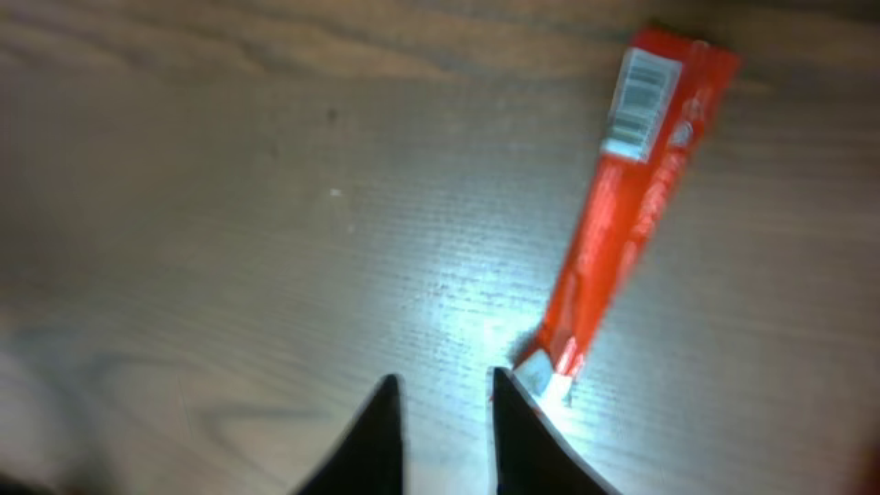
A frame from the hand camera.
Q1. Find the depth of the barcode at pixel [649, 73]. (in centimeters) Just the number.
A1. 15

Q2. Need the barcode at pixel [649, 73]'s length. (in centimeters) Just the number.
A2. 3

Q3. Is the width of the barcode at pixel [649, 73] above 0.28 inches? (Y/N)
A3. Y

